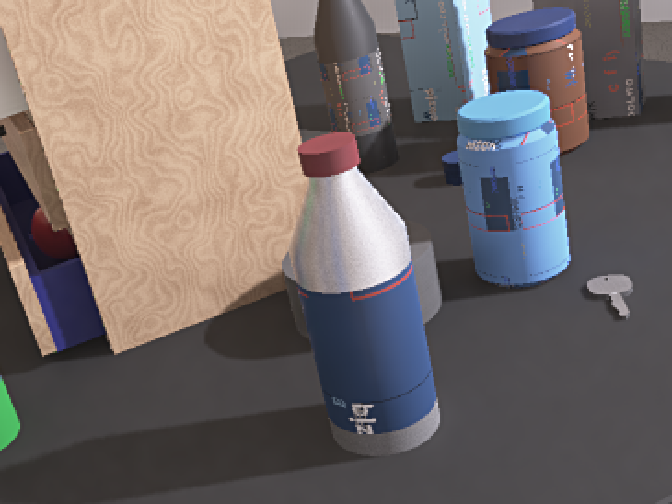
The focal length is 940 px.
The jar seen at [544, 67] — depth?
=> 0.859 m
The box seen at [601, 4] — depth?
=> 0.920 m
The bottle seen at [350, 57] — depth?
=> 0.919 m
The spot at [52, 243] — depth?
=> 0.851 m
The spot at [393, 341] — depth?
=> 0.507 m
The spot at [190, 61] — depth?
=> 0.671 m
